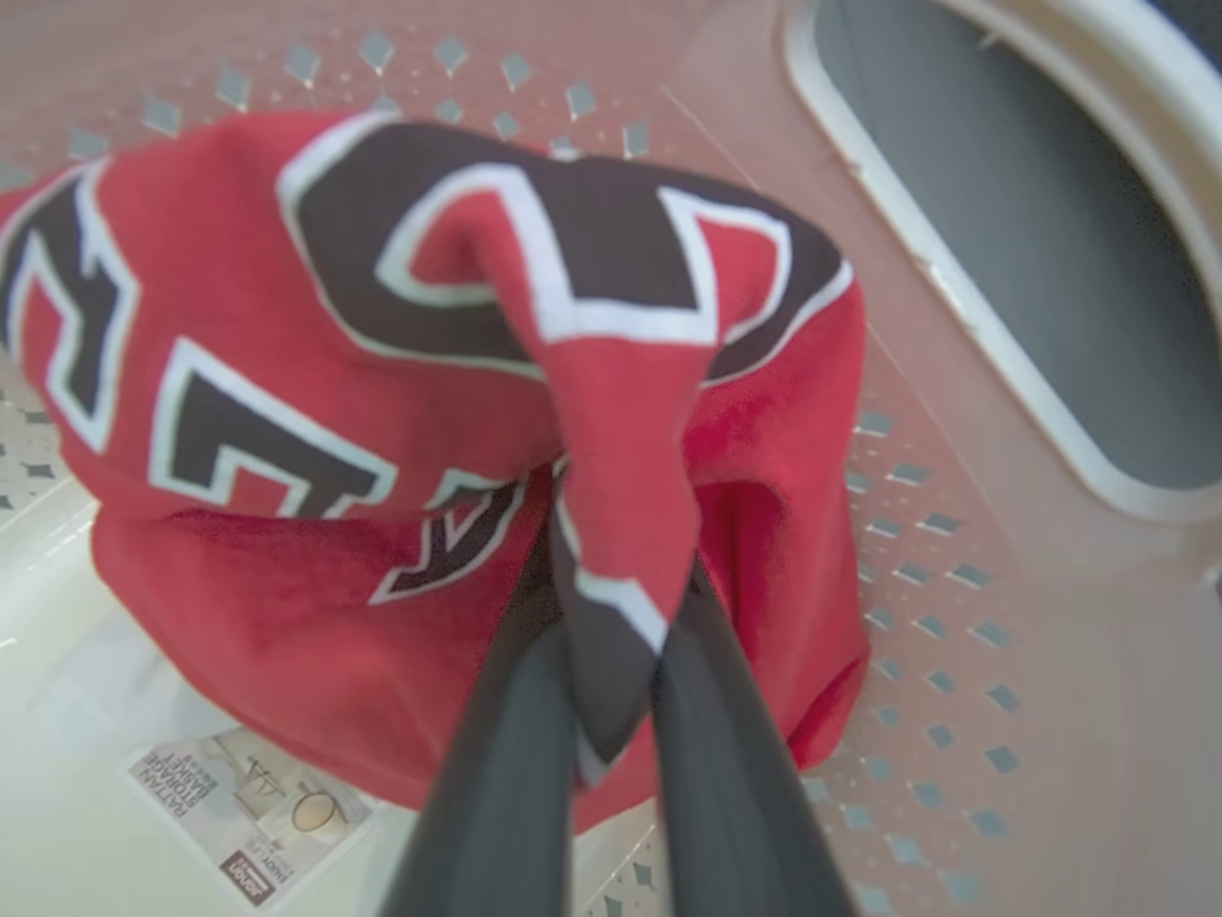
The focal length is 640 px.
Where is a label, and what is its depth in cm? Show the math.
Location: (266, 818)
Endpoints: (204, 739), (322, 869)
Apparent size = sqrt((322 - 204)^2 + (869 - 739)^2) = 176 px
Actual size: about 5.4 cm
Distance from the camera = focal length * actual size / apparent size = 640 * 5.4 / 176 = 19.6 cm
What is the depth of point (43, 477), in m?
0.164
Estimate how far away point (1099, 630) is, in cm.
11.0
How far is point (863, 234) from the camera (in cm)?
10.4
